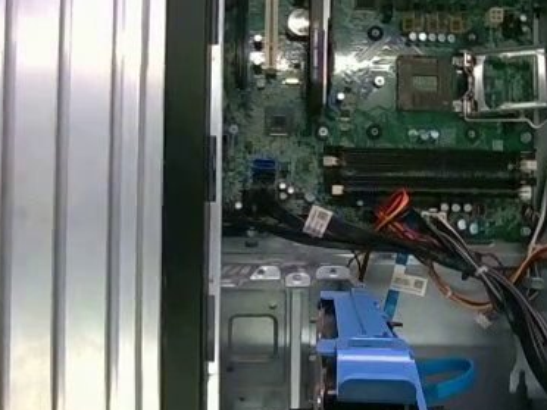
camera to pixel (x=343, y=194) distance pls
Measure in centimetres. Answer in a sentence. Pixel (x=343, y=194) appears at a camera distance of 42.3 cm.
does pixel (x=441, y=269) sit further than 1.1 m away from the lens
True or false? False.
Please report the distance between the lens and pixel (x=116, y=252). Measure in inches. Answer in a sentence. The camera is separated from pixel (x=116, y=252) by 18.0 in.
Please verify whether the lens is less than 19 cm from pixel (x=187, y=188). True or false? False.
